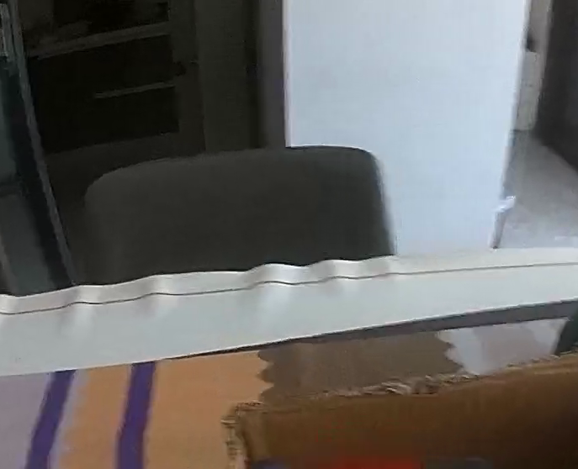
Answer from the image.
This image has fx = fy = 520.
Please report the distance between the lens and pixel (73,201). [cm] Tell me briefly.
From the viewpoint of this photo, pixel (73,201) is 256.5 centimetres away.
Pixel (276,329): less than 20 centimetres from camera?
no
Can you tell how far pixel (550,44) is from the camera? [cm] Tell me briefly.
The camera is separated from pixel (550,44) by 299.7 centimetres.
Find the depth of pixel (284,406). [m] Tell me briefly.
In this image, the depth of pixel (284,406) is roughly 0.211 metres.
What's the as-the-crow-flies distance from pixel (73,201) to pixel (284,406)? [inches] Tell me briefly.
Between pixel (73,201) and pixel (284,406), the distance is 103.4 inches.
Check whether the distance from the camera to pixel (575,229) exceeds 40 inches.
yes
